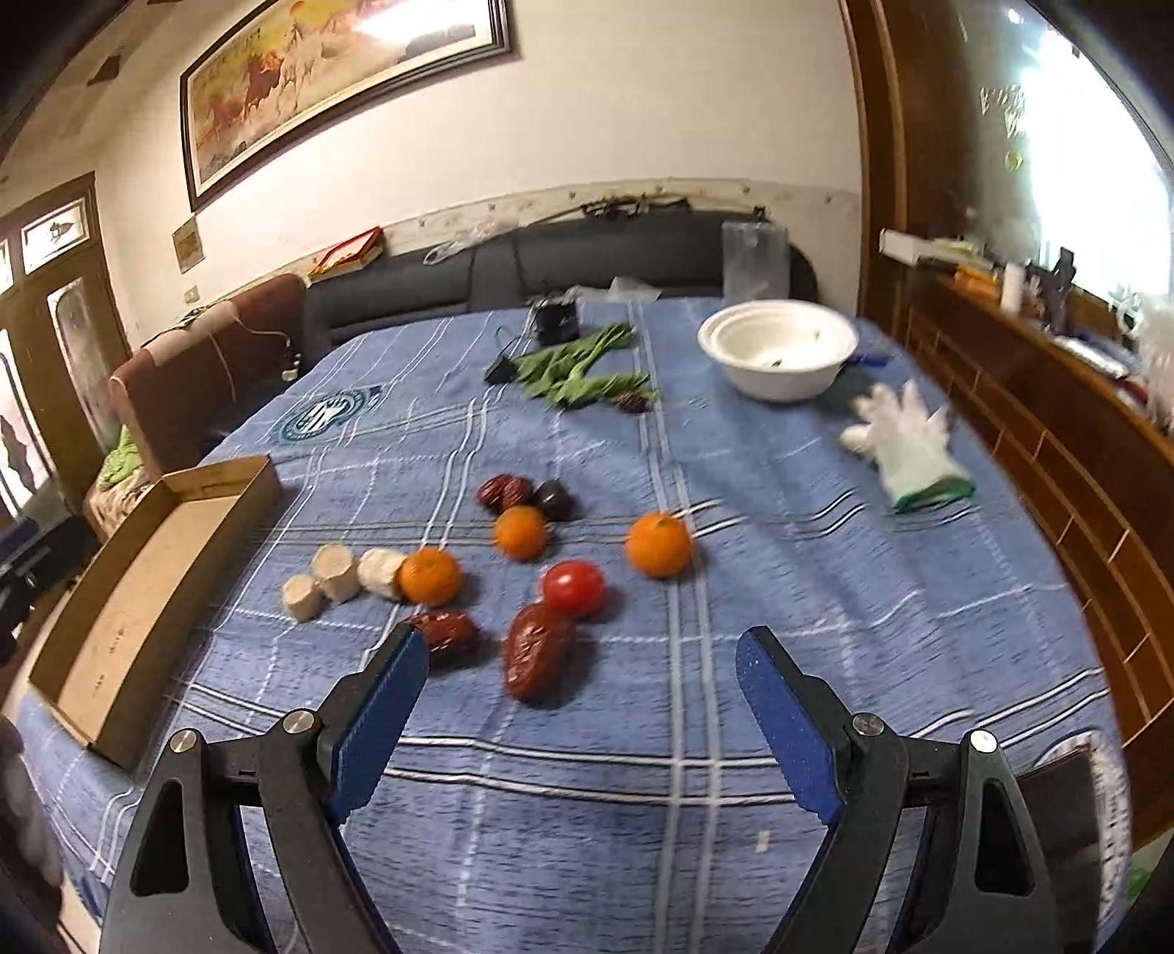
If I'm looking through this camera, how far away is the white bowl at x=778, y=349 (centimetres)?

41 cm

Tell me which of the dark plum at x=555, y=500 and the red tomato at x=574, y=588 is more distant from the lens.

The dark plum

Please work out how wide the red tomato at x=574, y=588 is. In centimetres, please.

3 cm

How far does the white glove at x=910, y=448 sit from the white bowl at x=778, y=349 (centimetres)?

19 cm

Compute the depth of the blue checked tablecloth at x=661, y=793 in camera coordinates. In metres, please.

0.14 m

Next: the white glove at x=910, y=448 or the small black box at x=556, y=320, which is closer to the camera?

The white glove

